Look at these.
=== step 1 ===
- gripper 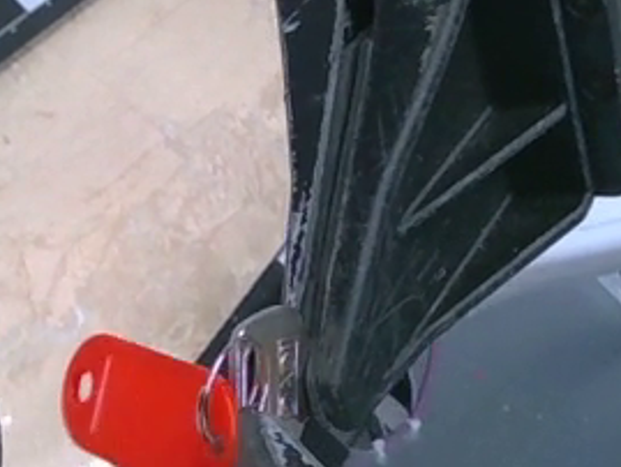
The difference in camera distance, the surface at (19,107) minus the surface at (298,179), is 468 mm.
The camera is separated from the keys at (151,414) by 166 mm.
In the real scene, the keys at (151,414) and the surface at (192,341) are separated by 510 mm, point to point.
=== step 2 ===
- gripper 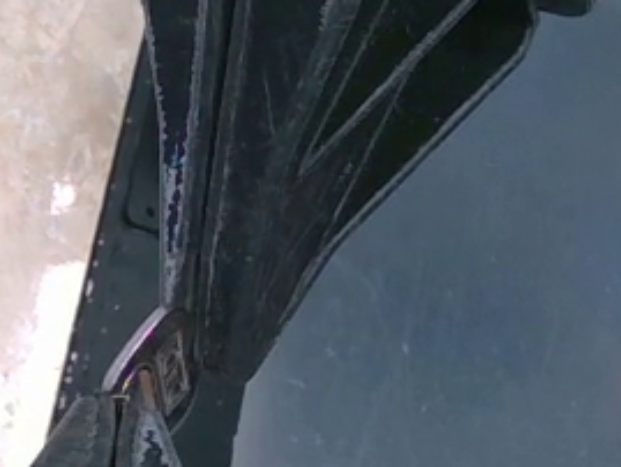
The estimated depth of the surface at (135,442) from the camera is 120 mm.
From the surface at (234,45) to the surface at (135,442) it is 55 mm.
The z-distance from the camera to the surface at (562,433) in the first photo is 825 mm.
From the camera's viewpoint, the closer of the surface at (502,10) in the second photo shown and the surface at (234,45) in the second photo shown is the surface at (234,45) in the second photo shown.
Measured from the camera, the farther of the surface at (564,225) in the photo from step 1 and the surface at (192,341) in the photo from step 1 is the surface at (192,341) in the photo from step 1.
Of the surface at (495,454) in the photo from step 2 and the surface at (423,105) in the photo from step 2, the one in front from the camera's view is the surface at (423,105) in the photo from step 2.
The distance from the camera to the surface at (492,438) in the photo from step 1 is 782 mm.
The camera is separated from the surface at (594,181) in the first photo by 217 mm.
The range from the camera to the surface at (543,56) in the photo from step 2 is 841 mm.
